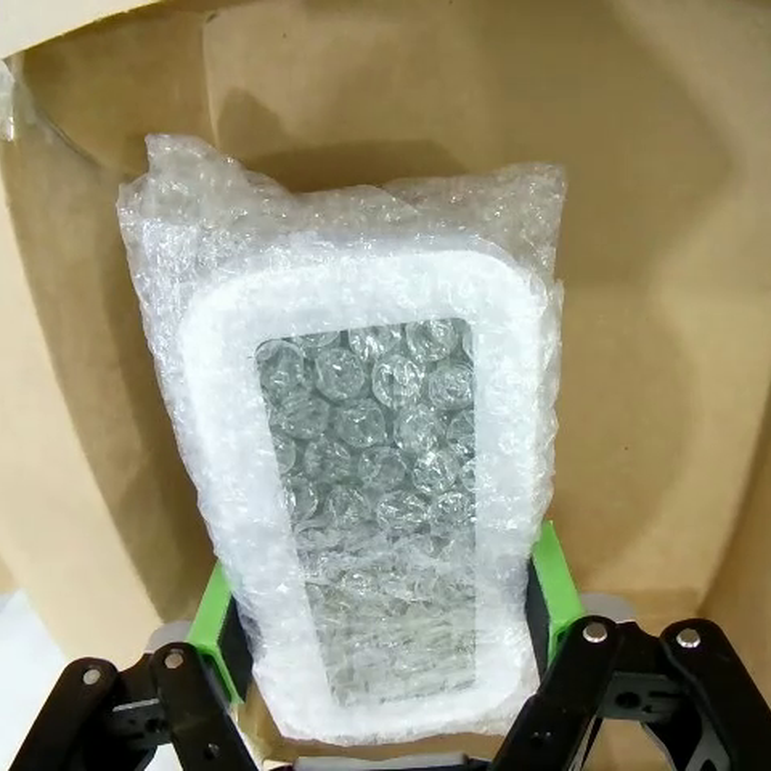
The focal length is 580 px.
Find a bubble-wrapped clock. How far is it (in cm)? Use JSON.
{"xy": [355, 344], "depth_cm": 10.2}
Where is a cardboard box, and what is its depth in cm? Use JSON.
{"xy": [717, 129], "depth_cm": 13.2}
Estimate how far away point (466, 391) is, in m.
0.107
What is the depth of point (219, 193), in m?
0.101
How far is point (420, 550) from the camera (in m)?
0.121
